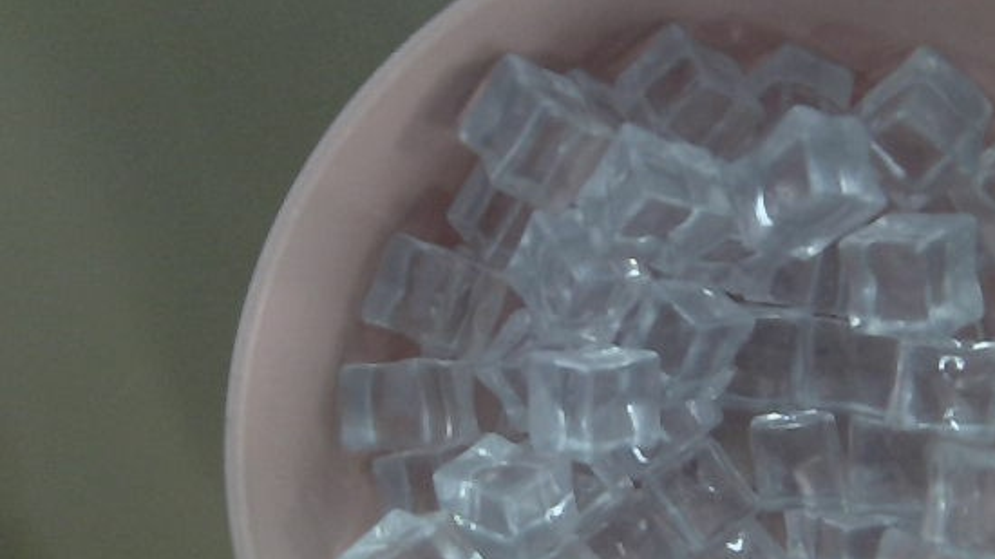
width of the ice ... 2.9 centimeters.
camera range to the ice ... 17.4 centimeters.
